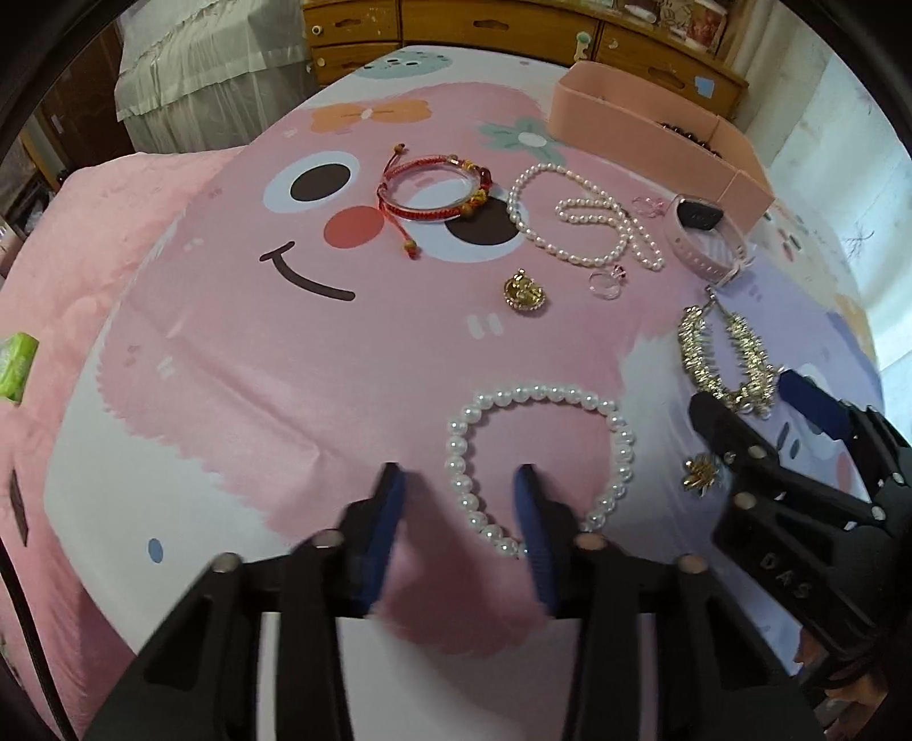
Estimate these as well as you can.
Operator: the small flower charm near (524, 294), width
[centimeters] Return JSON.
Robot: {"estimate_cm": 1.9}
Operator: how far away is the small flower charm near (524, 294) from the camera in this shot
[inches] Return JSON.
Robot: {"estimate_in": 6.0}
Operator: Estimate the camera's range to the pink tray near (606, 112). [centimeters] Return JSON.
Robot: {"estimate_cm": 16.5}
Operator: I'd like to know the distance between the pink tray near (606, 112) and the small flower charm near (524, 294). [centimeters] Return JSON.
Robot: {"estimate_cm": 16.0}
